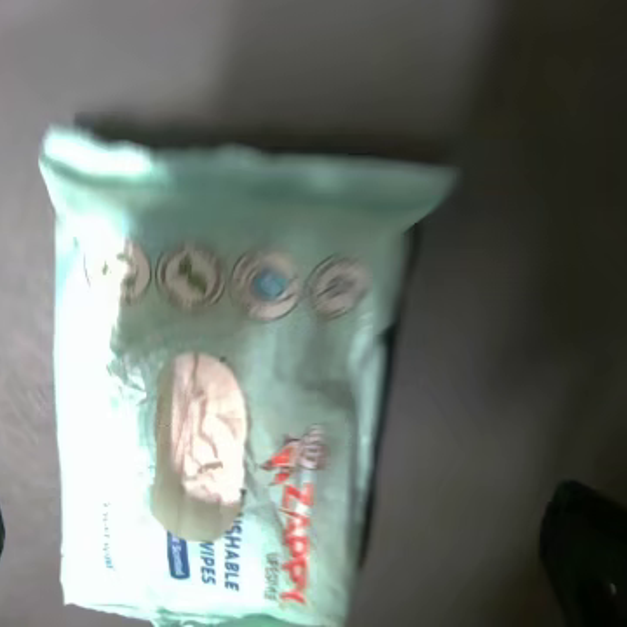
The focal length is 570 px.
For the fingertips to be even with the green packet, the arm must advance 4.4 cm.
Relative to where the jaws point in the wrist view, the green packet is 3.2 cm up.
